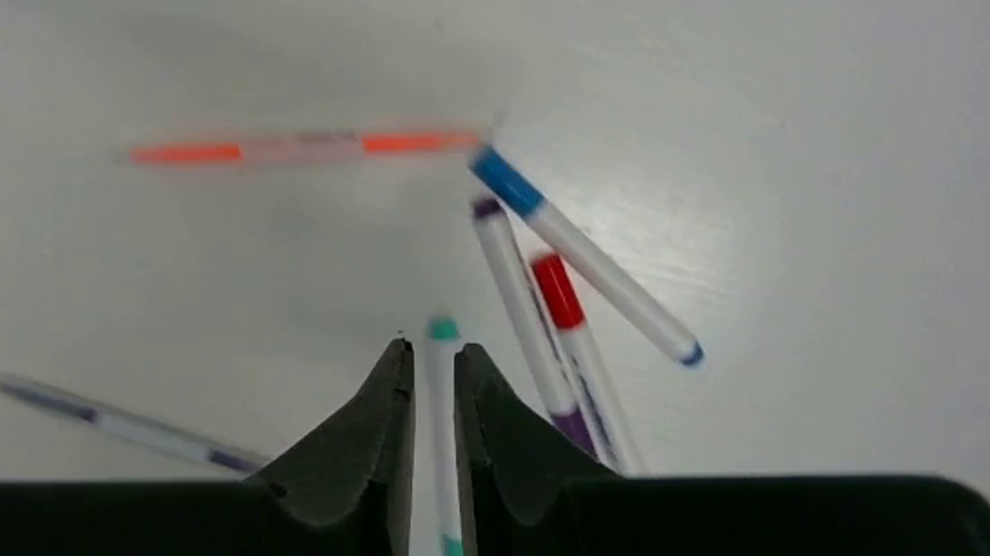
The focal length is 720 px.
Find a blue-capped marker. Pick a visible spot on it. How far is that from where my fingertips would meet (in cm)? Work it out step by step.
Where the fingertips would meet: pixel (433, 356), depth ≈ 14.9 cm
Blue-capped marker: pixel (493, 169), depth ≈ 29.3 cm
Ahead = object depth − fingertip depth = 29.3 − 14.9 = 14.4 cm
Right of the fingertips ≈ 2.2 cm
Down from the fingertips ≈ -5.5 cm
Straight-line distance = √(ahead² + right² + down²) = √(14.4² + 2.2² + (-5.5)²) = 15.6 cm
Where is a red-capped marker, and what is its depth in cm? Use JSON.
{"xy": [562, 298], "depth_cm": 29.7}
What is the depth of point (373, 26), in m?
0.289
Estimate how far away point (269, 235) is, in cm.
29.7
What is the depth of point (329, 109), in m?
0.292
